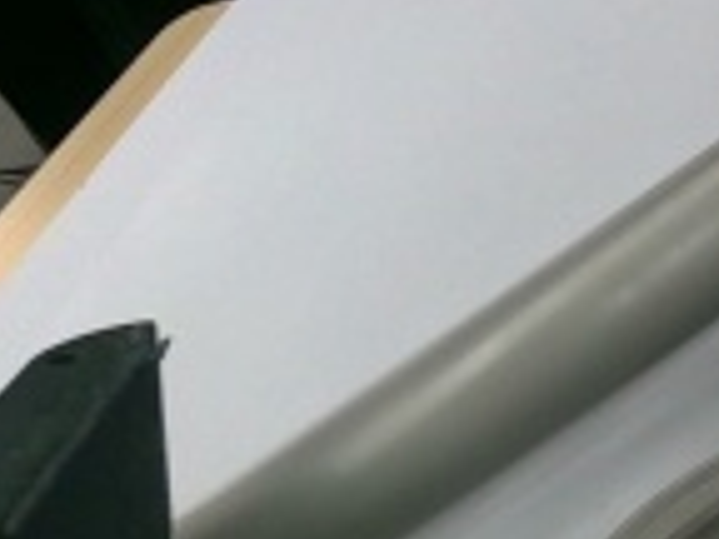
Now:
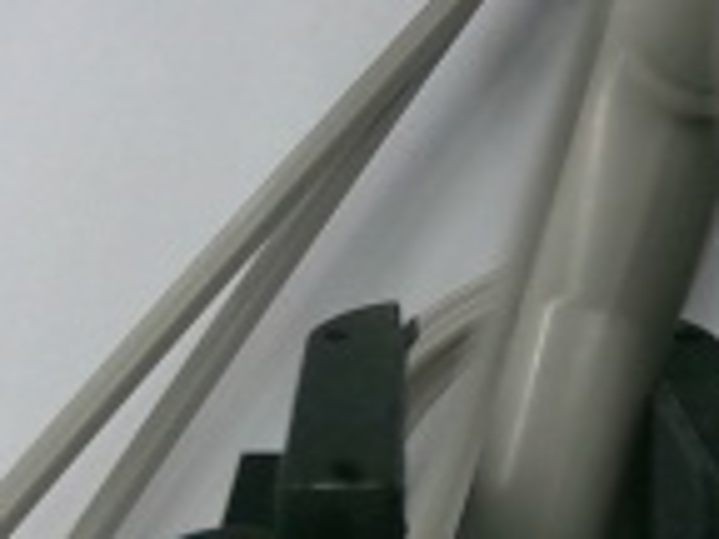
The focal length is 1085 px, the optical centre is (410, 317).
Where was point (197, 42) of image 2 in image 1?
[605, 100]
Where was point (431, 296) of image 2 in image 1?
out of view
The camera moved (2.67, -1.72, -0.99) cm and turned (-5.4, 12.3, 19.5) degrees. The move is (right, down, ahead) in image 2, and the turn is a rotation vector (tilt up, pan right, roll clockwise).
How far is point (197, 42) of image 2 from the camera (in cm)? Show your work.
Match in image 1: (605, 100)
Lens distortion: small
With the camera's turn undone = (605, 100) rotated by (5.4, -12.3, -19.5) degrees = (274, -19)
Shift in x = 274 - 197 = 77 px
Pixels from centre = 274 - 410 = -136 px
Depth = (focal length * move right - pixels from centre * move ahead) / shift = (1085 * 2.67 - (-136) * (-0.99)) / 77 = (2896.95 - 134.64) / 77 = 2762.31 / 77 = 35.9 cm
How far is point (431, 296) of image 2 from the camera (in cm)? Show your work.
Match in image 1: out of view, so can't triangulate
Depth ≈ 25.5 cm
